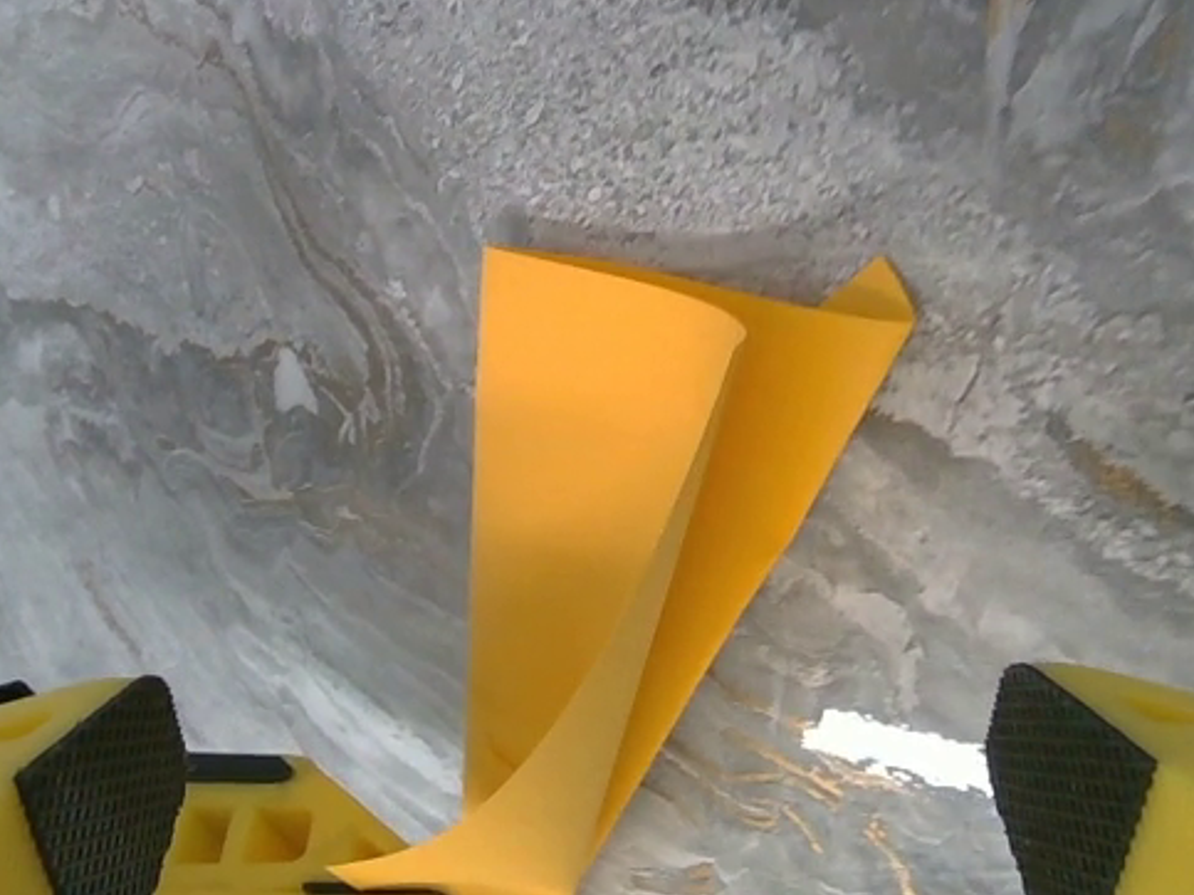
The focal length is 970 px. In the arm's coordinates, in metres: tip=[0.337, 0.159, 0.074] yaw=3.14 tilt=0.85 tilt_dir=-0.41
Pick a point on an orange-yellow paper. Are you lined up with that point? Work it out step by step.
Orange-yellow paper: at (666, 419)
Going straight down, the gripper lands at: (900, 556)
Offset right in the image: about -0.040 m
Offset up in the image: about 0.014 m
Image right, in the arm's axes = (cos(yaw), sin(yaw)) = (cos(3.14), sin(3.14)) = (-1.000, 0.002)
Image up, in the arm's axes = (-sin(yaw), cos(yaw)) = (-0.002, -1.000)
Move = offset right * image right + offset up * image up = -0.040 * (-1.000, 0.002) + 0.014 * (-0.002, -1.000) = (0.040, -0.014) m
New position = tip + move = (0.337, 0.159) + (0.040, -0.014) = (0.377, 0.145) m
Length of the move = sqrt(0.040^2 + (-0.014)^2) = 0.042 m
Lined up (within 0.02 m)? 0.042 >= 0.02, so no
